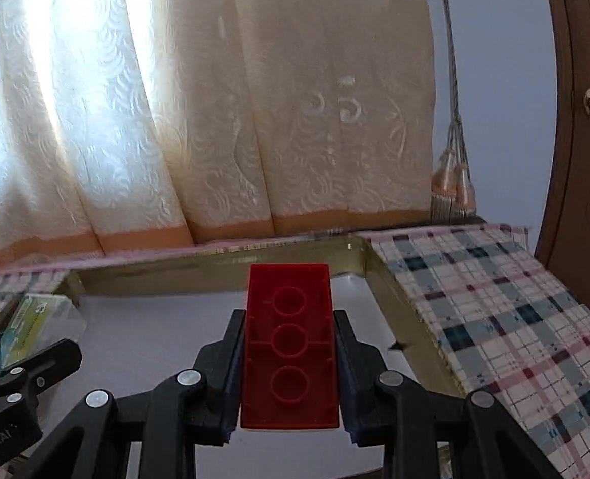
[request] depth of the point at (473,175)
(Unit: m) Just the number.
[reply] 0.417
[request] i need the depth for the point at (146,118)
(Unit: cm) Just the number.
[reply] 29.4
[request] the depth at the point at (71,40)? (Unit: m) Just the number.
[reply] 0.224
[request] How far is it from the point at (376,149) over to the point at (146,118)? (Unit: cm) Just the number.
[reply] 26.2
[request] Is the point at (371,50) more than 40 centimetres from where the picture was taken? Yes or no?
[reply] No
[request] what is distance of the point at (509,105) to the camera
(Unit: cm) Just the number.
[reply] 37.3
